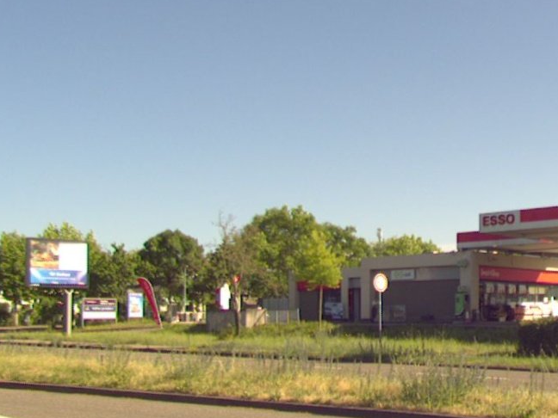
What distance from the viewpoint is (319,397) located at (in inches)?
480

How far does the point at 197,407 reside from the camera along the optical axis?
43.2 feet

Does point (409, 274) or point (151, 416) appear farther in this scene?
point (409, 274)

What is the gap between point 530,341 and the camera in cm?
2910

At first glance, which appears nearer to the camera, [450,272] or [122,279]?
[450,272]

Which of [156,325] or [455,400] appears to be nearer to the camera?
[455,400]

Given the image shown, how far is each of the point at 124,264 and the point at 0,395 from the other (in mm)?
53183

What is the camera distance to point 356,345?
3642 centimetres

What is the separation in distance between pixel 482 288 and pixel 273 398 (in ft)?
155

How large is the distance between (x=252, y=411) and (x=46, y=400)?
4420mm

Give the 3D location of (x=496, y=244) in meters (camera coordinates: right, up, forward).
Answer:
(12.73, -1.98, 49.03)

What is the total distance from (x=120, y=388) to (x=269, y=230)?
6445 centimetres

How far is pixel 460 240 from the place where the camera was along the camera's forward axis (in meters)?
51.1

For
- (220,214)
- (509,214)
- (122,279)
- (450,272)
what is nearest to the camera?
(509,214)

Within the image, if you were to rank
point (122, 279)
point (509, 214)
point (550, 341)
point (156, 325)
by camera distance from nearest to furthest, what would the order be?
1. point (550, 341)
2. point (509, 214)
3. point (156, 325)
4. point (122, 279)

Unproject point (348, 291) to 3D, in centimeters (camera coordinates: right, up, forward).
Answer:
(568, -649, 6885)

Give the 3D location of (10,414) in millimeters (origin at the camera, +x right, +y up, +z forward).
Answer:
(-3752, -2874, 12806)

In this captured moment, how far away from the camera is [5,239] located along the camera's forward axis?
262ft

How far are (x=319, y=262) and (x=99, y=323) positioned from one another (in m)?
34.0

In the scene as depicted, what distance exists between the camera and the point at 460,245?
168ft

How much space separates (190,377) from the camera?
14122mm

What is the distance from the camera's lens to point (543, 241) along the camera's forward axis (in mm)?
44875

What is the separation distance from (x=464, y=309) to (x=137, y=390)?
37.4 m
